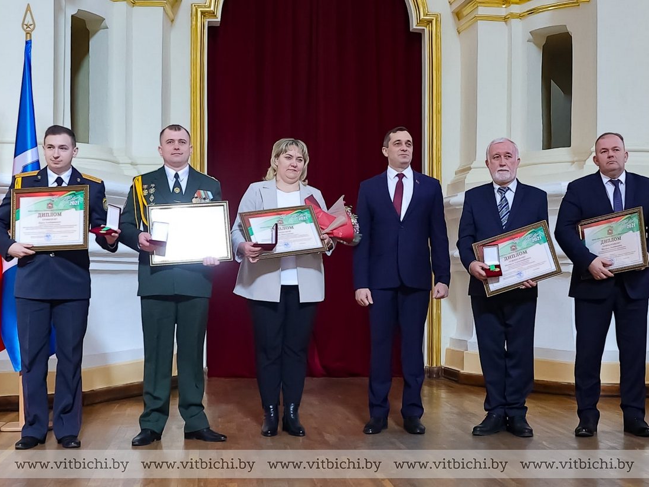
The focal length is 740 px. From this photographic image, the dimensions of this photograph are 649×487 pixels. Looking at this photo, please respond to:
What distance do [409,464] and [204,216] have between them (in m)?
1.39

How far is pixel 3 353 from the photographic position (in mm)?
4410

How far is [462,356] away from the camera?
5547 millimetres

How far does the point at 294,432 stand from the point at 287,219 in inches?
40.6

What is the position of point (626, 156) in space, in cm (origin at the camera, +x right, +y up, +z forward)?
(147, 42, 358)

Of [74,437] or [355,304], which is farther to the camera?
[355,304]

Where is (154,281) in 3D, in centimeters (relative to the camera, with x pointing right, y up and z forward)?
(-77, -17, 332)

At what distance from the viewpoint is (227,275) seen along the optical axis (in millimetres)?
5726

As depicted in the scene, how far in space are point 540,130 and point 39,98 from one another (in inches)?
143

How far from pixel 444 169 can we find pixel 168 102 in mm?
2236

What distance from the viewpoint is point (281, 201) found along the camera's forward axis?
11.9ft

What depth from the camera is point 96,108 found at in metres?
5.37

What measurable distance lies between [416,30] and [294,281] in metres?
3.21

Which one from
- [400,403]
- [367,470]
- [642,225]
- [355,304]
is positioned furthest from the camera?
[355,304]

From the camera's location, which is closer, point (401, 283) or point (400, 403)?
point (401, 283)

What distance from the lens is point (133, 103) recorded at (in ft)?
17.8

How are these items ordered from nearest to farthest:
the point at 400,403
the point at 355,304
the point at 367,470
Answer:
1. the point at 367,470
2. the point at 400,403
3. the point at 355,304

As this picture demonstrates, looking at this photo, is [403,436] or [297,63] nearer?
[403,436]

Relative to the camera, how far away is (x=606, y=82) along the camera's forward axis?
5012 millimetres

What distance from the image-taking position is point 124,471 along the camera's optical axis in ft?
9.46

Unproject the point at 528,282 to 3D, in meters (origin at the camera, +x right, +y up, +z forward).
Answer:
(0.94, -0.18, 3.41)

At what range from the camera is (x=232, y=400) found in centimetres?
469

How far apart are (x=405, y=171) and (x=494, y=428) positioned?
4.36 ft
